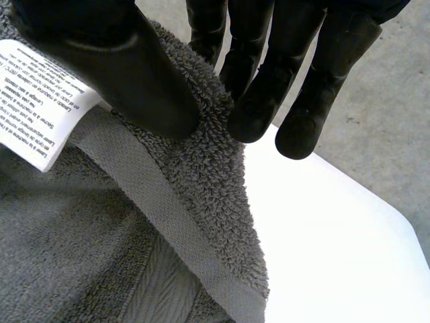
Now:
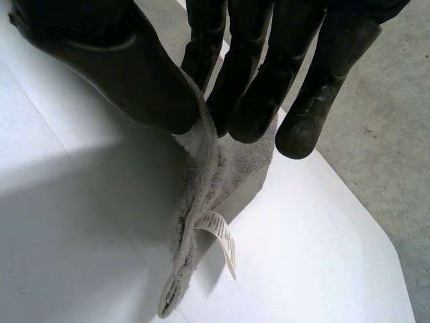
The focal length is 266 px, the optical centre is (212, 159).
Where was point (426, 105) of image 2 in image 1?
[395, 81]
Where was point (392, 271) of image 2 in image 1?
[407, 248]
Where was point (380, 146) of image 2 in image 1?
[365, 129]
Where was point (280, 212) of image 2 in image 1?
[272, 231]
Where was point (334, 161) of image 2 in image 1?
[327, 155]
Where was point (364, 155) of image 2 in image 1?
[353, 141]
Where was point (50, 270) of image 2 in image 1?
out of view
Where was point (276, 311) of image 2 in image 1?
out of view
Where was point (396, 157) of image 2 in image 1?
[383, 136]
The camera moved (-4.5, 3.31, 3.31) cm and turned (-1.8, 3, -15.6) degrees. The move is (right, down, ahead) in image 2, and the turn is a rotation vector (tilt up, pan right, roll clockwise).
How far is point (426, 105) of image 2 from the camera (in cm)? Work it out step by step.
Same point in image 1: (395, 81)
Lens distortion: small
With the camera's turn undone = (395, 81) rotated by (1.8, -3, 15.6) degrees = (391, 124)
Shift in x = 391 − 426 = -35 px
Pixels from centre = 391 − 212 = 179 px
Depth = (focal length × move right − pixels from centre × move ahead) / shift = (266 × (-4.5) − 179 × 3.31) / (-35) = (-1197 − 592.49) / (-35) = -1789.49 / (-35) = 51.1 cm
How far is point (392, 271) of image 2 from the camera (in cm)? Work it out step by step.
Same point in image 1: (407, 248)
Lens distortion: small
With the camera's turn undone = (407, 248) rotated by (1.8, -3, 15.6) degrees = (356, 281)
Shift in x = 356 − 392 = -36 px
Pixels from centre = 356 − 212 = 144 px
Depth = (focal length × move right − pixels from centre × move ahead) / shift = (266 × (-4.5) − 144 × 3.31) / (-36) = (-1197 − 476.64) / (-36) = -1673.64 / (-36) = 46.5 cm
